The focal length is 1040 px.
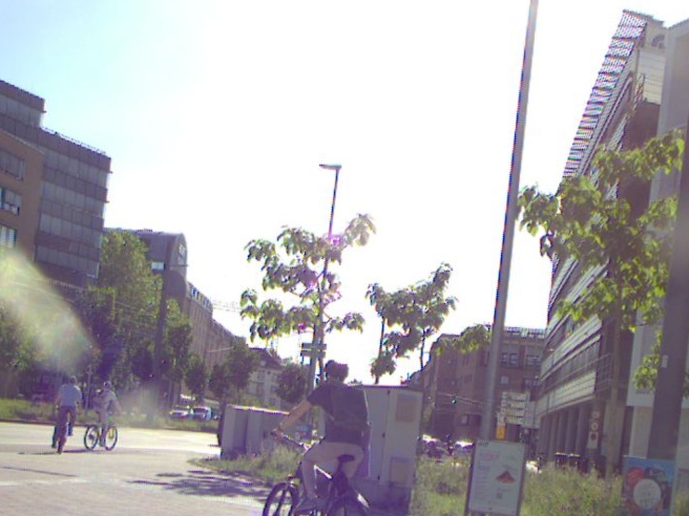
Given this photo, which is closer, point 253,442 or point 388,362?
point 253,442

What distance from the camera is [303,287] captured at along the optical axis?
23679 mm

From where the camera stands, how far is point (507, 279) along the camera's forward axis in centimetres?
1319

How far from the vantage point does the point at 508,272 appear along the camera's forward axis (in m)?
13.2

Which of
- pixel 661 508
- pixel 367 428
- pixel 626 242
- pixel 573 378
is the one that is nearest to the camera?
pixel 367 428

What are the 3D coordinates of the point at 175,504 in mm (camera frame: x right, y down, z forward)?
(-2258, 3160, 13465)

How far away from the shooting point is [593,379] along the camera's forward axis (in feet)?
183

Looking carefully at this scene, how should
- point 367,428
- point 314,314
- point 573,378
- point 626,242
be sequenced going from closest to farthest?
point 367,428
point 626,242
point 314,314
point 573,378

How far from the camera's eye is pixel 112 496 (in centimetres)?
1358

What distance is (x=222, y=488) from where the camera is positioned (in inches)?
669

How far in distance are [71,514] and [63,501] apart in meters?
1.16

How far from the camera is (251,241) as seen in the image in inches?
943

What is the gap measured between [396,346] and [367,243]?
708cm

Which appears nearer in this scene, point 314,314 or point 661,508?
point 661,508

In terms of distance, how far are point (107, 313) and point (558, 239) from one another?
33.6 m

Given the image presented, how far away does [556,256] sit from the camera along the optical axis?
15.5 m

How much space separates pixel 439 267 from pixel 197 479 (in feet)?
49.5

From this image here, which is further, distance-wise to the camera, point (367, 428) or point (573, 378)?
point (573, 378)

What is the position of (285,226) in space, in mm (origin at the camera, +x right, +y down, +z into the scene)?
(-1399, -675, 24160)

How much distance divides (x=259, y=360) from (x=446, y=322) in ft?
121

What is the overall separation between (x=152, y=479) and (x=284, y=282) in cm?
719

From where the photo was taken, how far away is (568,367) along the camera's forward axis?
229ft

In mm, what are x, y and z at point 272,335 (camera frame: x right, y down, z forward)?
(-1776, 1809, 25403)
